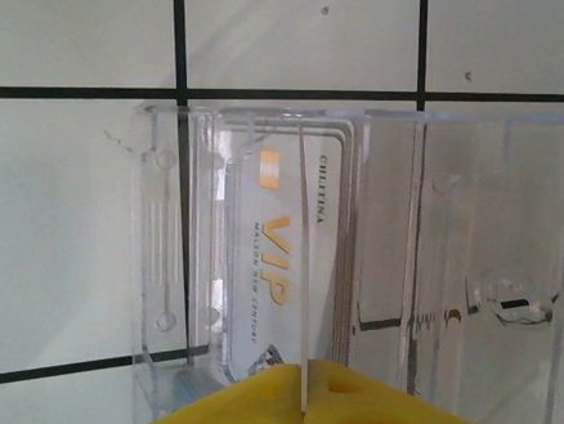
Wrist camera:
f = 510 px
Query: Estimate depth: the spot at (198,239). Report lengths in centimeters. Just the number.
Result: 19.4
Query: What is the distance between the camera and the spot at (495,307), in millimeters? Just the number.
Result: 245
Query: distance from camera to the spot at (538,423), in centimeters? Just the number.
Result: 26.7
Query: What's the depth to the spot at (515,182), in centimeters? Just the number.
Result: 23.6
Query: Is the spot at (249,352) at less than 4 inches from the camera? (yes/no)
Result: No
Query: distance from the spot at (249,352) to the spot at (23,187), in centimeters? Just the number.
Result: 9.4
